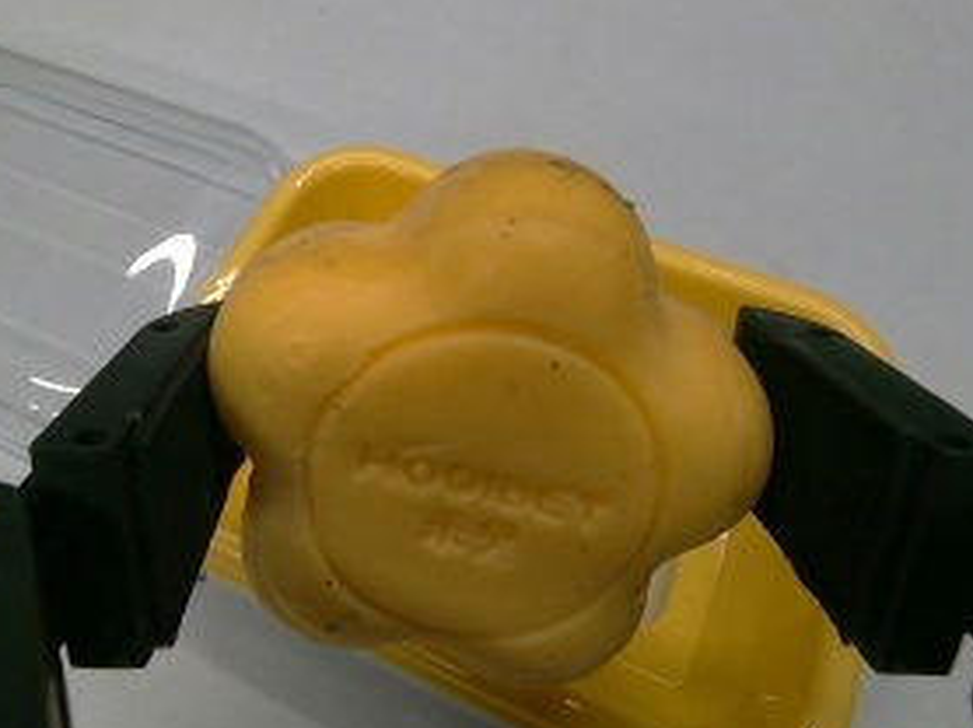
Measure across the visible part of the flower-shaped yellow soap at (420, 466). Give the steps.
Real size ~ 5.1 cm
Opposite edges: (257, 587), (660, 290)
Size in the image = sqrt((660 - 257)**2 + (587 - 290)**2) = 501 px
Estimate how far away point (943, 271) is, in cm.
19.0
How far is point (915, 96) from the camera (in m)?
0.218
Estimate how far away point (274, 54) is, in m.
0.236
